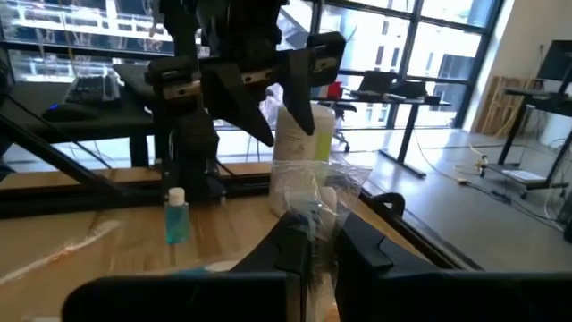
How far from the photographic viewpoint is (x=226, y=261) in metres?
0.438

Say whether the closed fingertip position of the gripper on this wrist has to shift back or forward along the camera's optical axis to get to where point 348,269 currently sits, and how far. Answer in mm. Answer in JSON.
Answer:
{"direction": "back", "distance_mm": 36}

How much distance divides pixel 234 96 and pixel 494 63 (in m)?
5.022

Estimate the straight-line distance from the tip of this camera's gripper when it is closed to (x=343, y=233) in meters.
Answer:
0.031

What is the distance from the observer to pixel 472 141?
4.329 meters

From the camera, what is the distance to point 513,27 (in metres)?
3.945

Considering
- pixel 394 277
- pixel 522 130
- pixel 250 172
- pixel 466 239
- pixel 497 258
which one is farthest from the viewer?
pixel 522 130

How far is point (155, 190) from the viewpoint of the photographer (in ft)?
1.894

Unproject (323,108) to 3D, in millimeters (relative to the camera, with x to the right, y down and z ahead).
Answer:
(58, -96, 538)

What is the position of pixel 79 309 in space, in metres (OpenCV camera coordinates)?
(-0.026, 0.018, 0.035)

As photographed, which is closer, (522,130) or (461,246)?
(461,246)

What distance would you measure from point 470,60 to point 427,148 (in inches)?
65.03

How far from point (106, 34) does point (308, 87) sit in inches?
130.95

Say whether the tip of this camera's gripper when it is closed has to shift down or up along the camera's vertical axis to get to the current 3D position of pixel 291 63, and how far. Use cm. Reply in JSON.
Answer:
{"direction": "up", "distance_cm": 10.5}

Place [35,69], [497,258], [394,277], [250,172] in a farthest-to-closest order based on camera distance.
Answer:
1. [35,69]
2. [497,258]
3. [250,172]
4. [394,277]

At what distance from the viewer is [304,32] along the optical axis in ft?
10.957

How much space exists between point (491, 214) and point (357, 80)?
216.8 cm

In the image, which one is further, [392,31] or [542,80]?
[392,31]

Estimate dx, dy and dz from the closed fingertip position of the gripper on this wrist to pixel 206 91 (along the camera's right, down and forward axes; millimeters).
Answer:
(-84, -77, 137)

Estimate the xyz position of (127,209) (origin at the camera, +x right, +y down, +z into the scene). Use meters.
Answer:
(-0.307, 0.092, 0.538)

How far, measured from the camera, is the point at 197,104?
0.273m

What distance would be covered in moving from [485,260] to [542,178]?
173.7 cm

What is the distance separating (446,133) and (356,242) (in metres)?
5.142

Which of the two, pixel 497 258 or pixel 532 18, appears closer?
pixel 497 258

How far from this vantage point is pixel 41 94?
884 millimetres

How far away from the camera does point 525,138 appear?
3.652 m

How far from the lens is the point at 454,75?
4.288 metres
